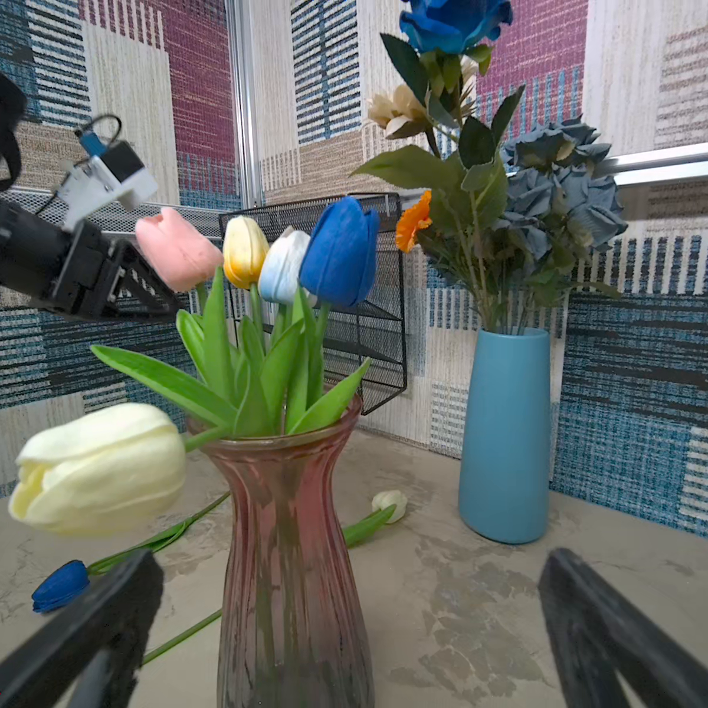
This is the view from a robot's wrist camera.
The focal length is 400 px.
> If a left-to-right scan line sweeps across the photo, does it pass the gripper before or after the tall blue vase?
Before.
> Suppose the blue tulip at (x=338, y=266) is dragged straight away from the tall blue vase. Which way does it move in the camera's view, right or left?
Left.
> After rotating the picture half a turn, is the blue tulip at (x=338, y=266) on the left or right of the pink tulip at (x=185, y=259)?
Left.
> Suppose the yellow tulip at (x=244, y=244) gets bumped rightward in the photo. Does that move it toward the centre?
Yes.
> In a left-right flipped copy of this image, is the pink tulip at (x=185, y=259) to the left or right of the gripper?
Right.
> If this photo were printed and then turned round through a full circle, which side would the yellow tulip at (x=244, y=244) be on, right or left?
Left.
